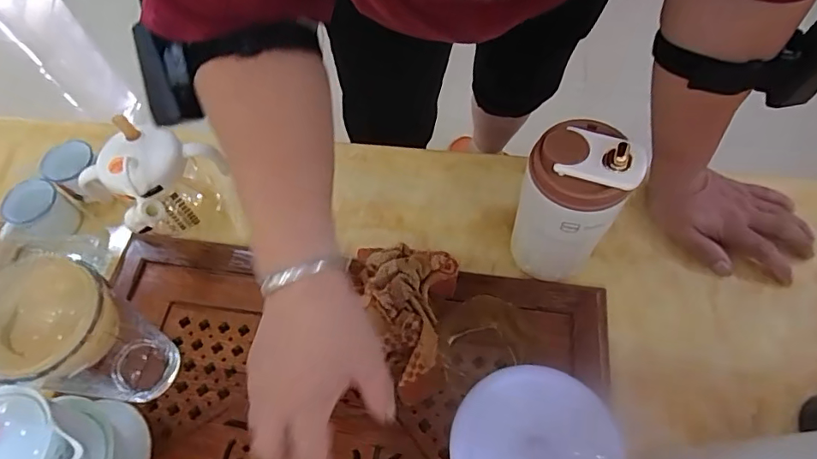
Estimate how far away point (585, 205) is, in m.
0.376
